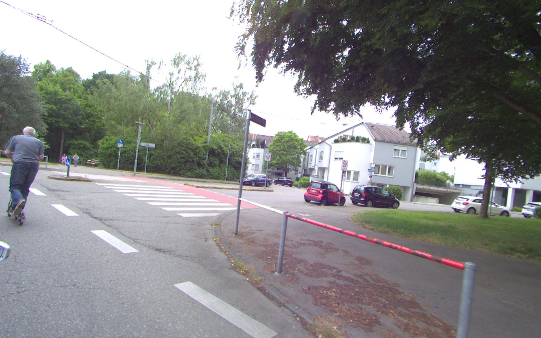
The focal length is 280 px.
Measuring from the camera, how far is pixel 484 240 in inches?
336

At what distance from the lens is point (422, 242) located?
7811 millimetres

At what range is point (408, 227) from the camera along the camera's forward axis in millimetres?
9941

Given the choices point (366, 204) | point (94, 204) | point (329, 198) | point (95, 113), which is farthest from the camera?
point (95, 113)

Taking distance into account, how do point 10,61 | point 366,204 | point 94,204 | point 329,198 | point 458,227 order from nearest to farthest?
point 94,204 < point 458,227 < point 329,198 < point 366,204 < point 10,61

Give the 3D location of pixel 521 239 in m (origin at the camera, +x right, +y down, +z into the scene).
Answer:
(8.22, 2.00, 9.15)

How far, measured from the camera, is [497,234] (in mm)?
9860

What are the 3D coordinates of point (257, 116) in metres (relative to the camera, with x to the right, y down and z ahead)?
(-0.36, -1.48, 7.14)

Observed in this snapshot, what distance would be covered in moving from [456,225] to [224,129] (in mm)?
36092

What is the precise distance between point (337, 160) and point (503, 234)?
105ft

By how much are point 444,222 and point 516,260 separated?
6.91m

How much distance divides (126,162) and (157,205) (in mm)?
21359

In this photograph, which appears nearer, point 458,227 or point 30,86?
point 458,227

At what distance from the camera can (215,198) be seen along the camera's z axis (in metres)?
14.4

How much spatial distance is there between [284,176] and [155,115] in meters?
42.6

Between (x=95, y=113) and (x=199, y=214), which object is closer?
(x=199, y=214)

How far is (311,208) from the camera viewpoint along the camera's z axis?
14.9 metres

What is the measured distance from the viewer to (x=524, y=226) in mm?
13501

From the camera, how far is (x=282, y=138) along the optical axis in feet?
195

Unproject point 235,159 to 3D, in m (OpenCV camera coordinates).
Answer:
(-4.52, -2.04, 35.24)

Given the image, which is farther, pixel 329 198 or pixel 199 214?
pixel 329 198

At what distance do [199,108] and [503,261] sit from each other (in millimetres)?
29881

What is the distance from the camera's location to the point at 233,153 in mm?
35712
